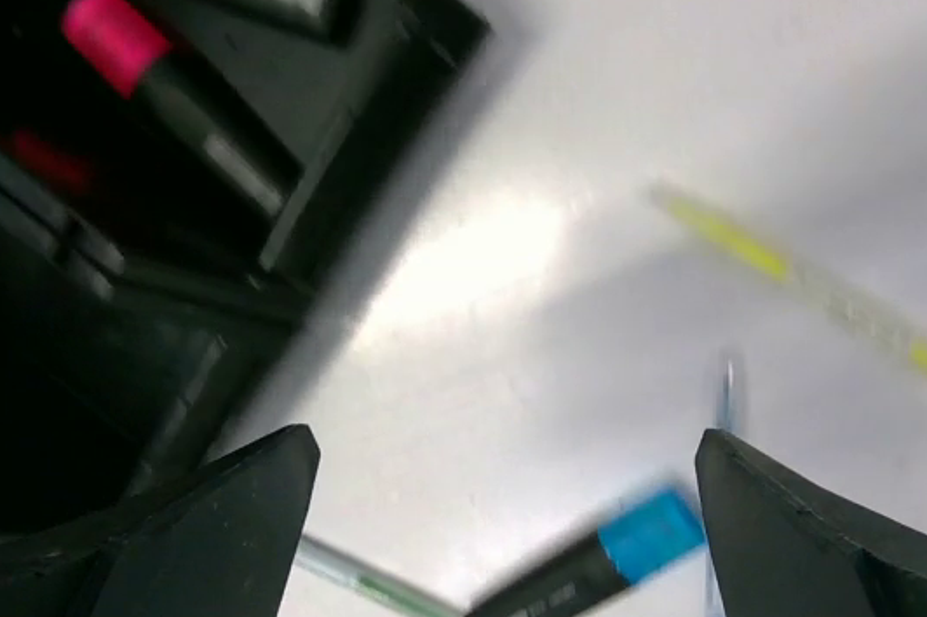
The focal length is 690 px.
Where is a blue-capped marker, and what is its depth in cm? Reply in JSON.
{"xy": [584, 570], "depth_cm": 25.8}
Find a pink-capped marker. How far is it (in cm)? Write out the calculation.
Position in the image: (133, 51)
Edges: (87, 61), (138, 10)
Span in the image = sqrt((138 - 87)^2 + (61 - 10)^2) = 72 px
Physical span: about 2.6 cm
Distance from the camera = focal length * physical span / span in the image = 690 * 2.6 / 72 = 24.9 cm
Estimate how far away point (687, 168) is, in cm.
23.2
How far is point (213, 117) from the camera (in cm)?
24.6
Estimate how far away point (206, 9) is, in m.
0.254
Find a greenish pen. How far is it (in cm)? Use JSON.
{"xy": [377, 583], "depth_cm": 29.7}
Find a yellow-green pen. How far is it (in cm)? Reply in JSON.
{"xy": [845, 311], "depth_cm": 23.1}
